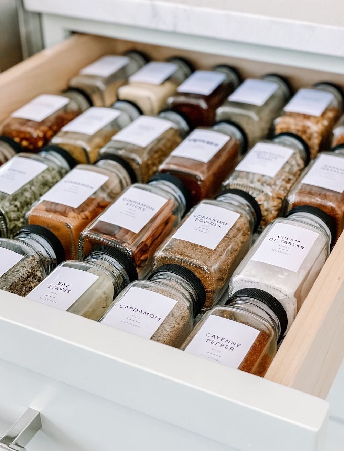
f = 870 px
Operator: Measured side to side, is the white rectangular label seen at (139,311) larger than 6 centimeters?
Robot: Nope
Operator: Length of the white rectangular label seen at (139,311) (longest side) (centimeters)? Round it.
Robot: 6 centimeters
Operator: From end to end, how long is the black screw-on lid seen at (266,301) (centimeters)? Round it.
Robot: 4 centimeters
